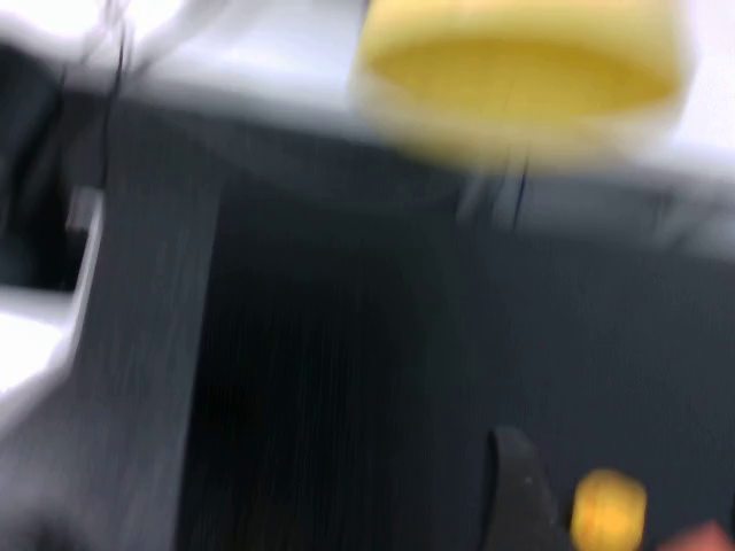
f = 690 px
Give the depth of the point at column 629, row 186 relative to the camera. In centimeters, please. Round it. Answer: 69 centimeters.
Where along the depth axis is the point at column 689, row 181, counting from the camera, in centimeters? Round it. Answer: 70 centimeters.
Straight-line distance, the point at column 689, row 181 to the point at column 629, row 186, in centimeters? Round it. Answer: 6 centimeters.
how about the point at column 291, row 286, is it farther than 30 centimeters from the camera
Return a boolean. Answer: True
